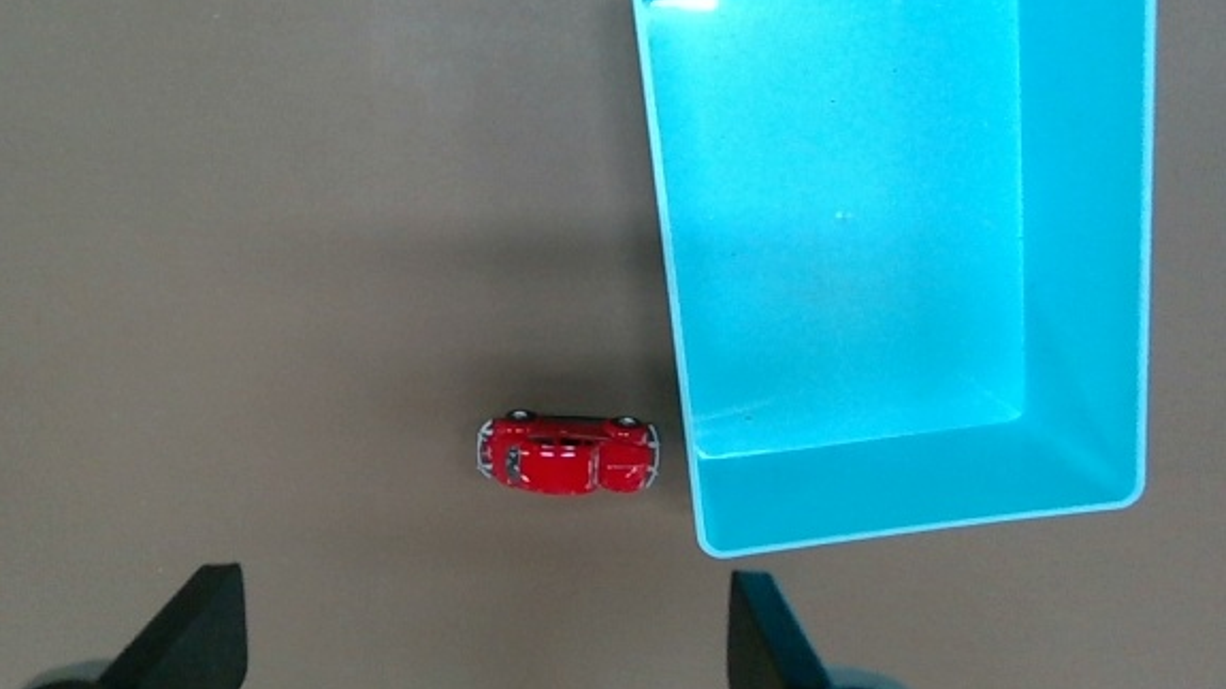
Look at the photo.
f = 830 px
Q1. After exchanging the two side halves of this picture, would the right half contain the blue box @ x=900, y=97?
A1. No.

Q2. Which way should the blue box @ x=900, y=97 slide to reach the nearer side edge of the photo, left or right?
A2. Right.

